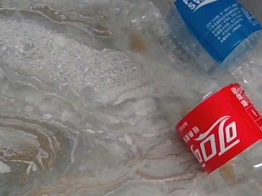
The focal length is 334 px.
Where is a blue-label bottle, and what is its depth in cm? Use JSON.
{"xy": [216, 19], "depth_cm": 28.8}
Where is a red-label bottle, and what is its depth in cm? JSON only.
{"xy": [225, 127], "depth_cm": 23.6}
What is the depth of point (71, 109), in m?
0.26
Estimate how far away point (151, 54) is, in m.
0.32
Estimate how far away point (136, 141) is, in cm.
27.1
